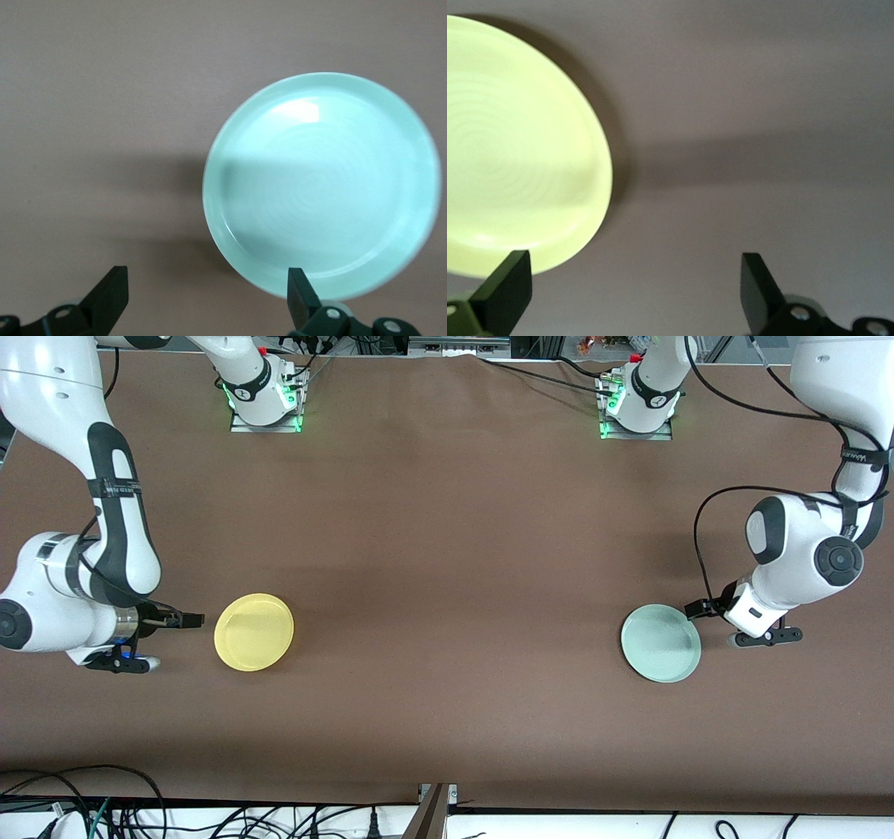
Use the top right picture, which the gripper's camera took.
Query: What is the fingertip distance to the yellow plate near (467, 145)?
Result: 5.8 in.
